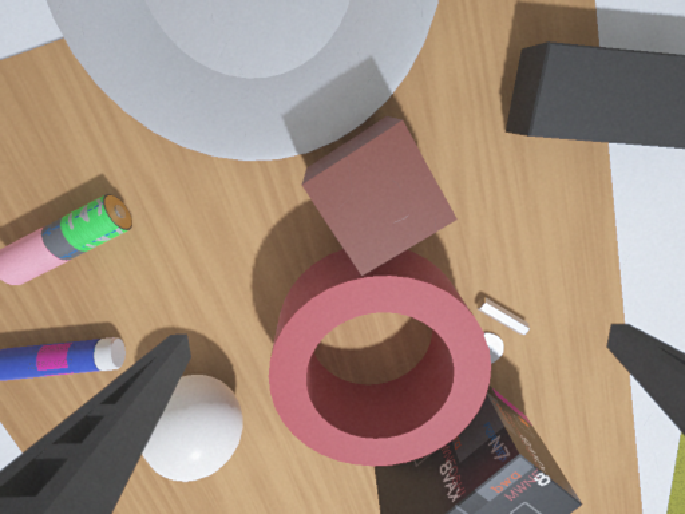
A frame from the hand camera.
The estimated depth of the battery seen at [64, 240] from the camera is 222 millimeters.
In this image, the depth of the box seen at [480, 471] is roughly 229 millimeters.
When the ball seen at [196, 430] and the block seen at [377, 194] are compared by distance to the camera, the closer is the block.
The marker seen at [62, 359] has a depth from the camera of 249 millimeters.
